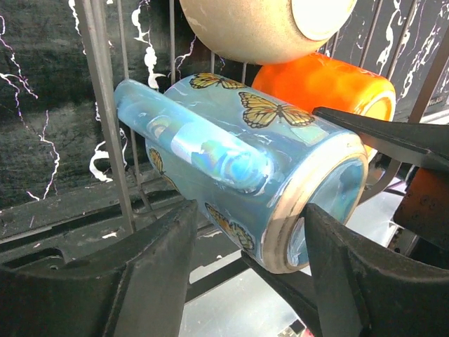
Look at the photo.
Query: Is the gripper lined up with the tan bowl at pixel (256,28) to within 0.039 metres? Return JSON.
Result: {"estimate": false}
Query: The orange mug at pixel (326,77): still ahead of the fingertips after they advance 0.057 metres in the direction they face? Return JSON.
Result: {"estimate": true}
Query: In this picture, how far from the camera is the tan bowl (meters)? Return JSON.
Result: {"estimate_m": 0.151}
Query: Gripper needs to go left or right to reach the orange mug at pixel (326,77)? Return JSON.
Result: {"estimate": "right"}
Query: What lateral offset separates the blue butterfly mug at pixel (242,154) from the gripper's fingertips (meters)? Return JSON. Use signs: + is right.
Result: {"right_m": -0.002}
